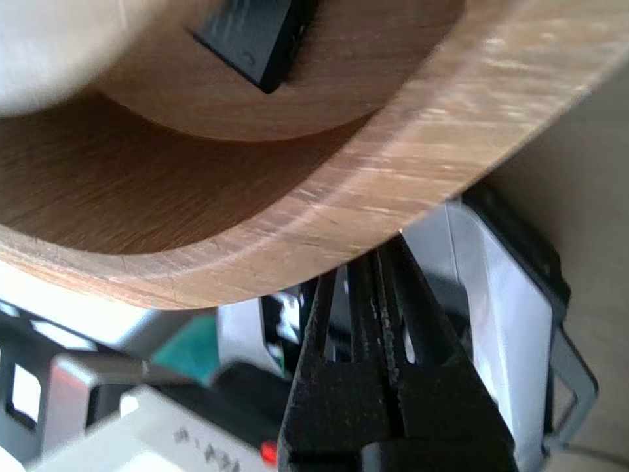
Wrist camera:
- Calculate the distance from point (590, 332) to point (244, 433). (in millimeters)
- 585 mm
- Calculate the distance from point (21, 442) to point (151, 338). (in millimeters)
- 717 mm
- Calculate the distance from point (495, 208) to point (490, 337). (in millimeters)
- 146 mm
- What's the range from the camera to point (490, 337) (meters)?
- 0.472 m
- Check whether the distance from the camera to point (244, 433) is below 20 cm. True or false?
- False
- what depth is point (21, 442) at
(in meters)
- 0.445 m
